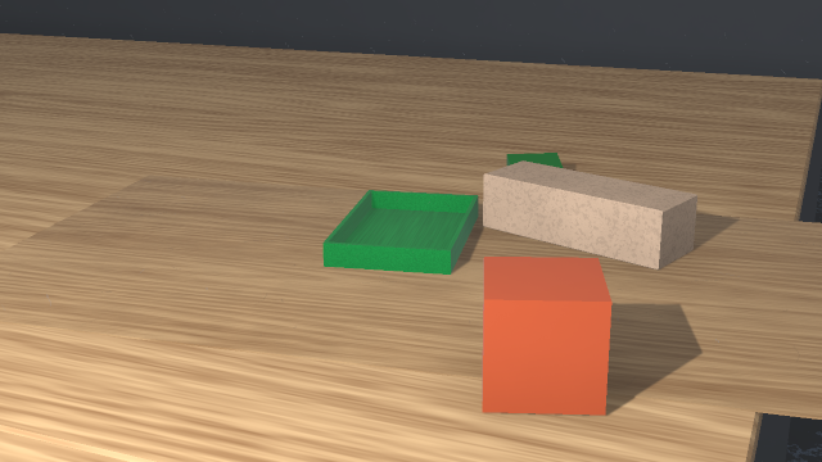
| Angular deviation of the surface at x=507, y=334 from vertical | 0 deg |
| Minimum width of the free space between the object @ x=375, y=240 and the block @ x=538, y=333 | 13.1 cm |
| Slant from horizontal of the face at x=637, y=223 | 90 deg |
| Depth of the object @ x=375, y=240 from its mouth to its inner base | 1.4 cm |
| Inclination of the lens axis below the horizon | 19 deg |
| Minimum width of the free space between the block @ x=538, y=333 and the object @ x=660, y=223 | 15.4 cm |
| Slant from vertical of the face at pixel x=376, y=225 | 90 deg |
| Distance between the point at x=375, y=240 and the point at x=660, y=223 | 20.4 cm |
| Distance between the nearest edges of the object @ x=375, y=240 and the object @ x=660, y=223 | 0.7 cm |
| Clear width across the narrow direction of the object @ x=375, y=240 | 8.3 cm |
